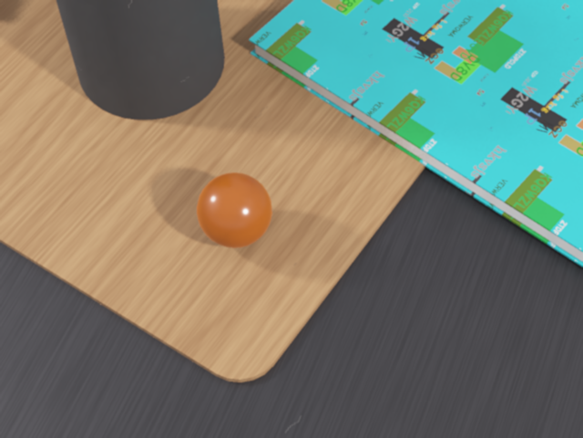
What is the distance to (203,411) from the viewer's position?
0.46 m

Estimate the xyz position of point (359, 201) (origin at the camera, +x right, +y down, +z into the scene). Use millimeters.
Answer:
(29, -8, 504)

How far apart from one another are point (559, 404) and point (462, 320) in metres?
0.05

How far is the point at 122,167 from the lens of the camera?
519mm

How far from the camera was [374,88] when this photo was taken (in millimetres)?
525

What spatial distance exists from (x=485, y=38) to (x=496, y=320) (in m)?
0.14

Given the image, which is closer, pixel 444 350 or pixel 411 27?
pixel 444 350

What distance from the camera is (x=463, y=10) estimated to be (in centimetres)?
54.9

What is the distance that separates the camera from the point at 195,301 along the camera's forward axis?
1.573ft

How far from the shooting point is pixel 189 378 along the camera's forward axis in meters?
0.46

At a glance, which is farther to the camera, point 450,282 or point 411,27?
point 411,27

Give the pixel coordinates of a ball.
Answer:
(234, 210)

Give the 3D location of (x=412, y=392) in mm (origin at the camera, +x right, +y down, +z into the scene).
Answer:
(46, 67, 456)

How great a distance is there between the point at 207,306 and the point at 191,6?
4.86 inches

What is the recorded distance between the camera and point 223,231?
1.550 feet

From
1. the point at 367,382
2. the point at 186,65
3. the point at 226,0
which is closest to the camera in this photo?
the point at 367,382

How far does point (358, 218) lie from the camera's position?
49.9 cm

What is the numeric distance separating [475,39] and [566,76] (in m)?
0.04
